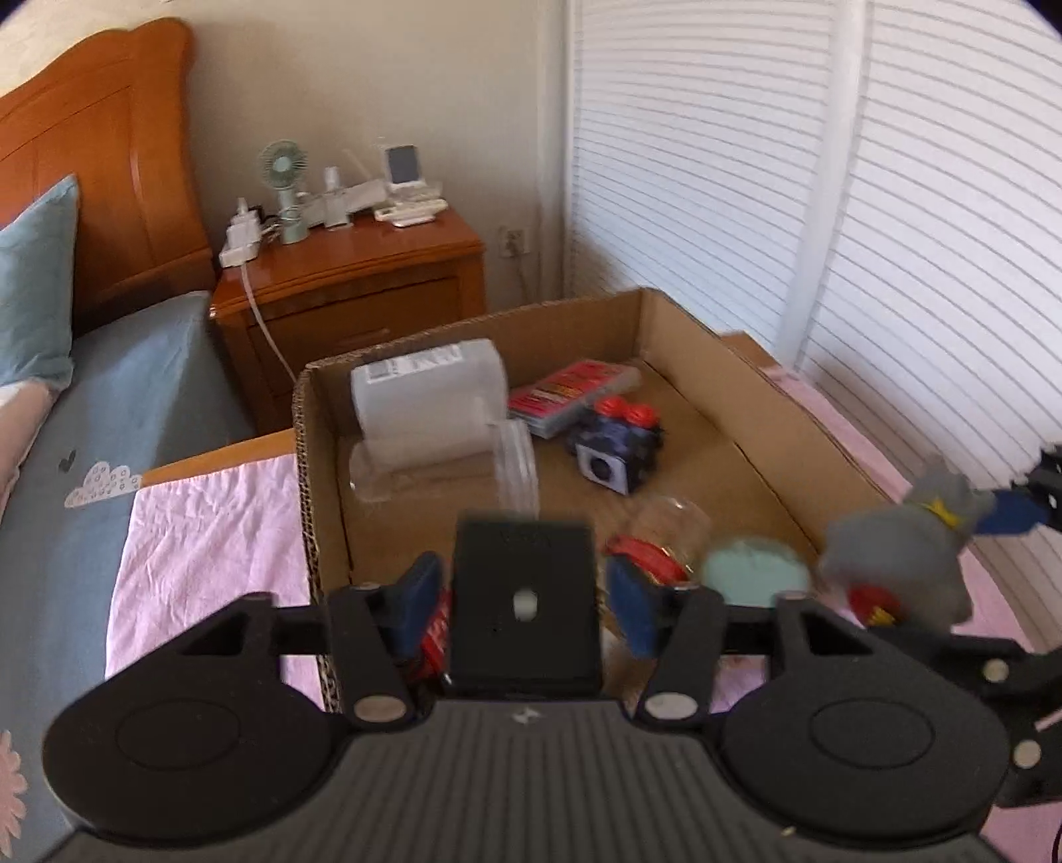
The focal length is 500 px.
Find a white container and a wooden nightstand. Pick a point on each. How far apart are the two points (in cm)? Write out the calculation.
White container: pixel (433, 405), depth ≈ 26.6 cm
Wooden nightstand: pixel (366, 283), depth ≈ 74.6 cm
Difference across the image ≈ 31.8 cm
Depth difference = 74.6 - 26.6 = 48.0 cm
Straight-line distance = √(difference across the image² + depth difference²) = √(31.8² + 48.0²) = 57.6 cm
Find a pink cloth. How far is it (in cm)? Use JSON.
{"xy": [208, 540], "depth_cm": 26.7}
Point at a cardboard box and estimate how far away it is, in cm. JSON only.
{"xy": [757, 463], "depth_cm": 28.0}
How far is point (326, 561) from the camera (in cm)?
19.3
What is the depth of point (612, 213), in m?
0.98
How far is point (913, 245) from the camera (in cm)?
36.4
